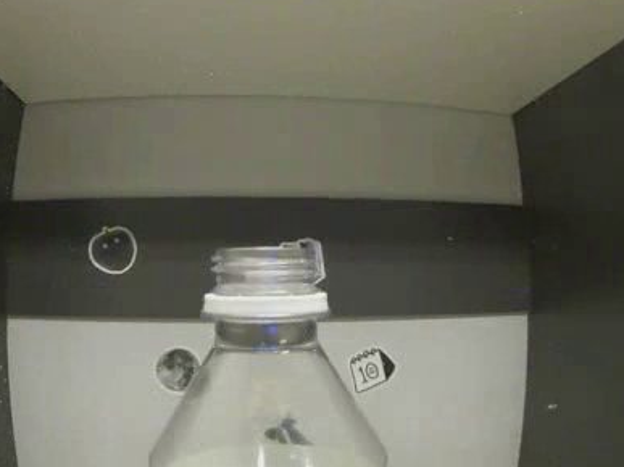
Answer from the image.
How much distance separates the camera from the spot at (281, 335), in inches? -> about 4.4 in
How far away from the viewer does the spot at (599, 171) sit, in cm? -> about 36.4 cm
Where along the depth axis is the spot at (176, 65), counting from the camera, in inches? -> about 15.1 in
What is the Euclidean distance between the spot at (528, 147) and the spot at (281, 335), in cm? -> about 43.7 cm
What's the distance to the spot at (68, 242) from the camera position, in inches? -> about 16.0 in
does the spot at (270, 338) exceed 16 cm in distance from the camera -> no
